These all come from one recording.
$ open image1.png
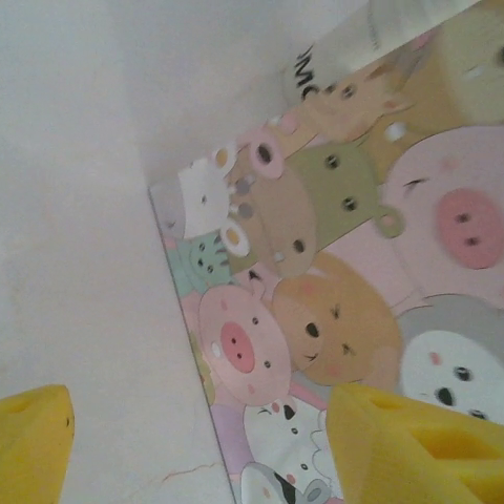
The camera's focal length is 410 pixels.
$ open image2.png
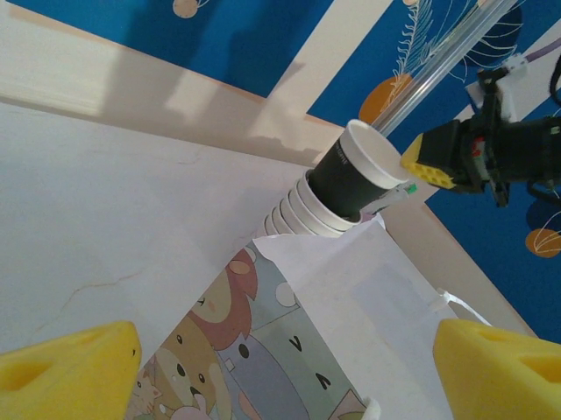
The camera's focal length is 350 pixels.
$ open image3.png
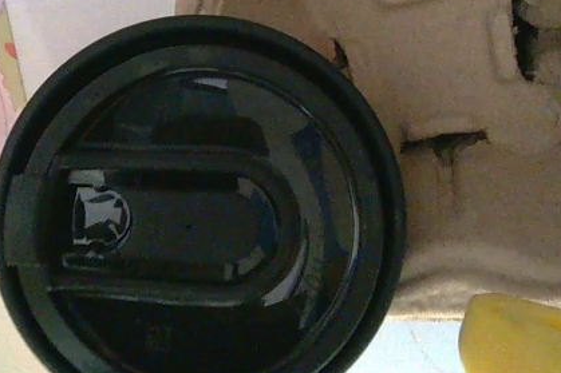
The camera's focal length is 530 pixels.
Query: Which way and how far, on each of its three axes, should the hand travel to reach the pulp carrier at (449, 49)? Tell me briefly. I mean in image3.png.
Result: 6.2 cm right, 2.9 cm up and 6.5 cm forward, gripper frame.
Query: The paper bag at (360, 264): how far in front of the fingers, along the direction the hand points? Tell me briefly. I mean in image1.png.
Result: Something like 7.7 cm.
